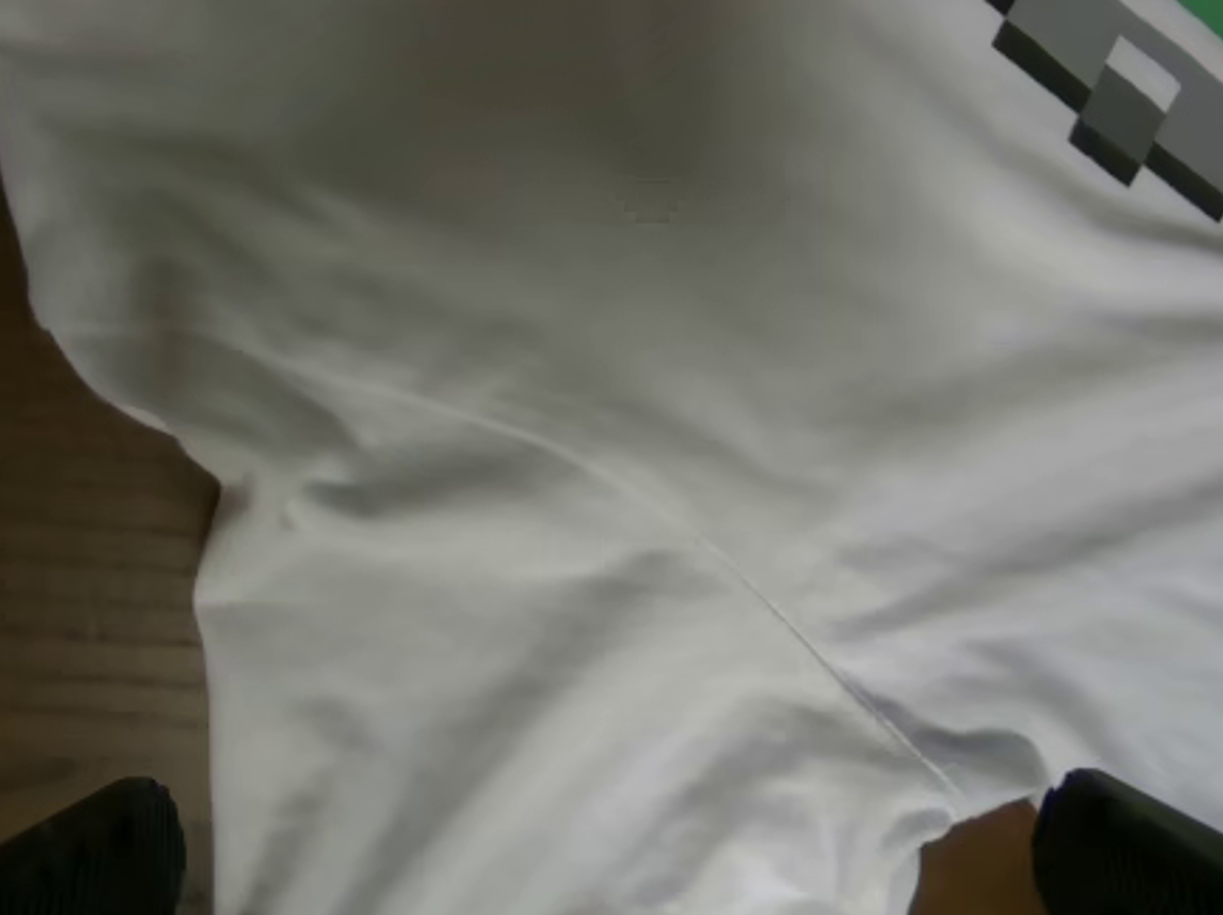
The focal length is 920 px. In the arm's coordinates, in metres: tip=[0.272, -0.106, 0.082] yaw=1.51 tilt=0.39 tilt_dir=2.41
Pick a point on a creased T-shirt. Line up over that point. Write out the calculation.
Creased T-shirt: pixel (820, 371)
Spot straight below the gripper: (492, 595)
Gap right in the image ≈ 0.068 m
Gap up in the image ≈ 0.045 m
Image right, in the arm's axes = (cos(yaw), sin(yaw)) = (cos(1.51), sin(1.51)) = (0.061, 0.998)
Image up, in the arm's axes = (-sin(yaw), cos(yaw)) = (-0.998, 0.061)
Move = gap right × image right + gap up × image up = 0.068 × (0.061, 0.998) + 0.045 × (-0.998, 0.061) = (-0.041, 0.071) m
Target = tip + move = (0.272, -0.106) + (-0.041, 0.071) = (0.231, -0.035) m
Length of the move = √((-0.041)² + 0.071²) = 0.082 m
Lined up before the move (within 0.02 m)? 0.082 ≥ 0.02, so no
